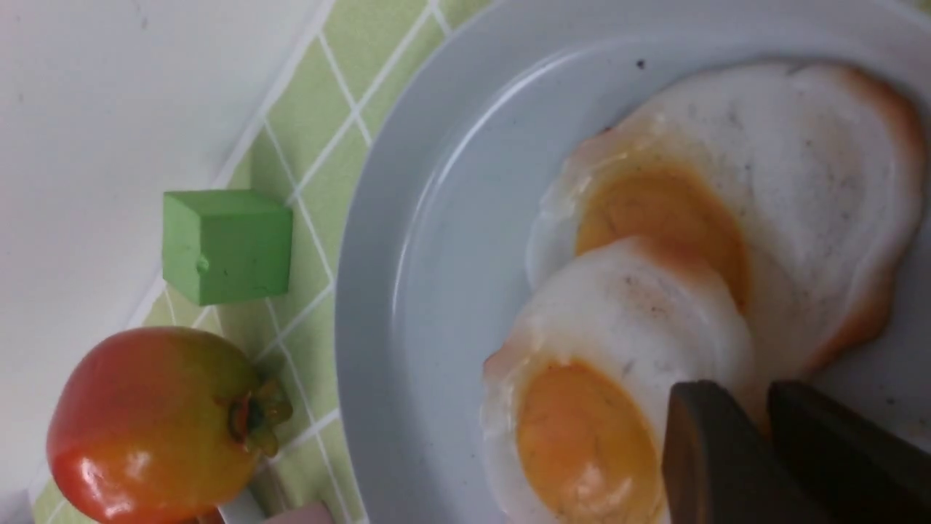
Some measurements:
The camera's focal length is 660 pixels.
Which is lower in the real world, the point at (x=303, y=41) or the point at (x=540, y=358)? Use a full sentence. Of the point at (x=303, y=41) and the point at (x=540, y=358), the point at (x=303, y=41) is lower.
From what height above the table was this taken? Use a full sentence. The lens's height over the table is 133 mm.
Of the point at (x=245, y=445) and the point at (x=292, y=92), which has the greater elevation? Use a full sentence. Of the point at (x=245, y=445) and the point at (x=292, y=92), the point at (x=245, y=445) is higher.
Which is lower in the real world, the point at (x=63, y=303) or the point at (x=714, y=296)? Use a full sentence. Of the point at (x=63, y=303) and the point at (x=714, y=296), the point at (x=714, y=296) is lower.
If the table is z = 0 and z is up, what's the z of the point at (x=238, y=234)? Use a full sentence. Relative to the table, the height of the point at (x=238, y=234) is 21 mm.
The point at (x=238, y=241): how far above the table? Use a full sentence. Measured up from the table, the point at (x=238, y=241) is at 21 mm.
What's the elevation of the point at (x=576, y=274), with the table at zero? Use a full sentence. Relative to the table, the height of the point at (x=576, y=274) is 24 mm.
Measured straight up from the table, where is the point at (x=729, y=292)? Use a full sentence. Measured up from the table, the point at (x=729, y=292) is at 16 mm.
